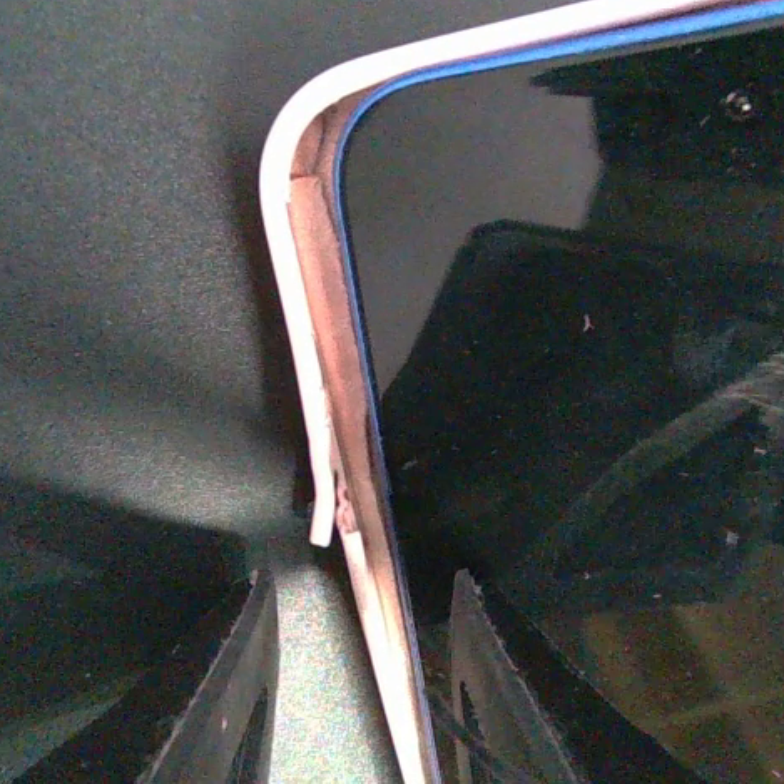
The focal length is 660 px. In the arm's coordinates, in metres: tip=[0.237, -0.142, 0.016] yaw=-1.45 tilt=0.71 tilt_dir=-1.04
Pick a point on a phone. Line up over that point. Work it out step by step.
Phone: at (646, 139)
Spot straight below the gripper: (320, 585)
Offset right in the picture ≈ 0.022 m
Offset up in the picture ≈ 0.065 m
Picture right, in the arm's axes = (cos(yaw), sin(yaw)) = (cos(-1.45), sin(-1.45)) = (0.121, -0.993)
Picture up, in the arm's axes = (-sin(yaw), cos(yaw)) = (0.993, 0.121)
Move = offset right × picture right + offset up × picture up = 0.022 × (0.121, -0.993) + 0.065 × (0.993, 0.121) = (0.067, -0.014) m
New position = tip + move = (0.237, -0.142) + (0.067, -0.014) = (0.304, -0.156) m
Distance to move = √(0.067² + (-0.014)²) = 0.068 m
Lined up already (within 0.02 m)? 0.068 ≥ 0.02, so no
